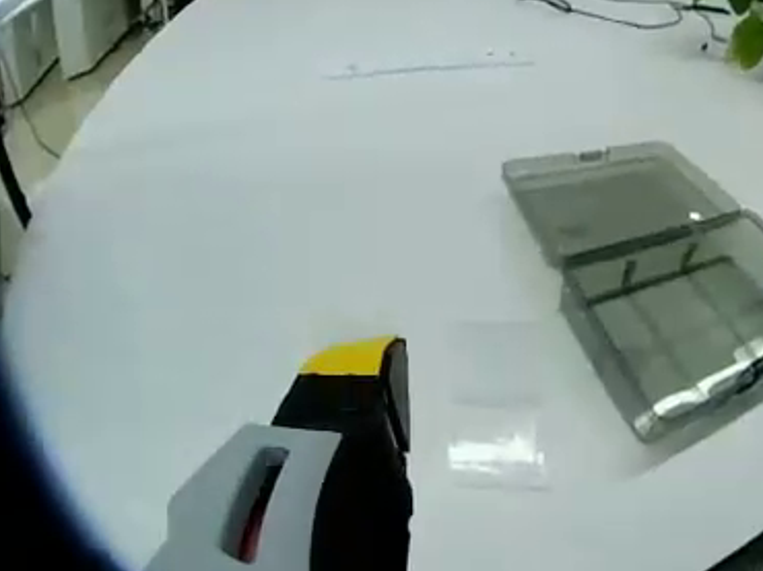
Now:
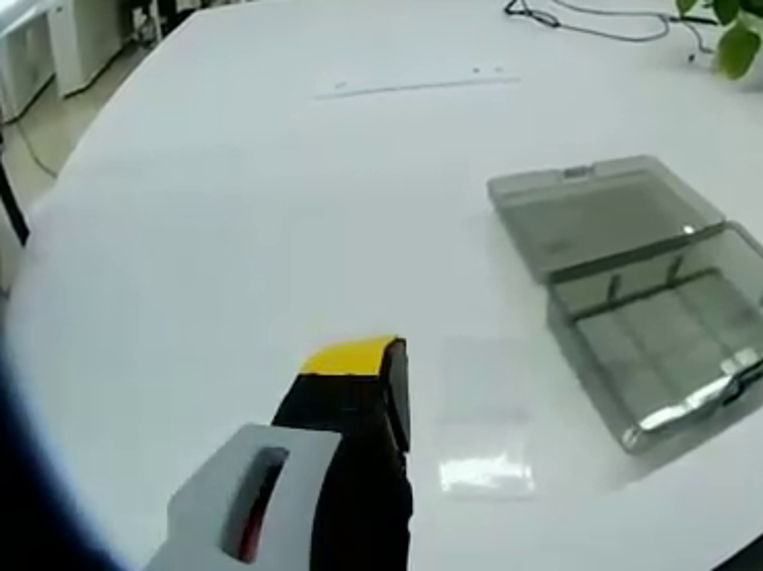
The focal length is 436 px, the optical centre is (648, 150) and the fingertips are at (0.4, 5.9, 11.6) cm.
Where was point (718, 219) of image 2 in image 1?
[733, 207]
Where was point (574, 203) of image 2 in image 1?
[589, 187]
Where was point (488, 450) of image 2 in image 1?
[500, 435]
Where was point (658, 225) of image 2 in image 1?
[671, 212]
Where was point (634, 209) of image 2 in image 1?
[647, 194]
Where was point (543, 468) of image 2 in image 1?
[555, 455]
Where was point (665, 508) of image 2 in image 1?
[676, 497]
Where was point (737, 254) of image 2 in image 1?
[751, 242]
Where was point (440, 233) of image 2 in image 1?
[452, 216]
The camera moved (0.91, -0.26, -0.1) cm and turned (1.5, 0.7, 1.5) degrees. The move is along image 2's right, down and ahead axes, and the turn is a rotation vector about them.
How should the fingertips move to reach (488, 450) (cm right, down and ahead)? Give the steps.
In image 1: (500, 435)
Lens distortion: too large to triangulate
Depth by eye ≈ 18.1 cm
Right of the camera ≈ -8.6 cm
Down from the camera ≈ 16.1 cm
Offset = (right, down, depth) - fingertips = (-8.6, 16.1, 18.1) - (0.4, 5.9, 11.6) = (-9.0, 10.2, 6.5) cm
Between the fingers? no
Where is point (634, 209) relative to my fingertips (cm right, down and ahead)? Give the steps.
In image 1: (647, 194)
Lens distortion: small
Corrected for the turn = (647, 194) rotated by (-1.5, -0.7, -1.5) degrees = (643, 206)
Parallax in x = 643 - 634 = 9 px, too small to triangulate
Depth by eye ≈ 34.8 cm
Right of the camera = (x - centre x) × depth / focal length = (634 - 648) × 34.8 / 436 = -1.1 cm
Down from the camera = (y - centre y) × depth / focal length = (209 - 150) × 34.8 / 436 = 4.7 cm
Offset = (right, down, depth) - fingertips = (-1.1, 4.7, 34.8) - (0.4, 5.9, 11.6) = (-1.5, -1.2, 23.2) cm
Between the fingers? no
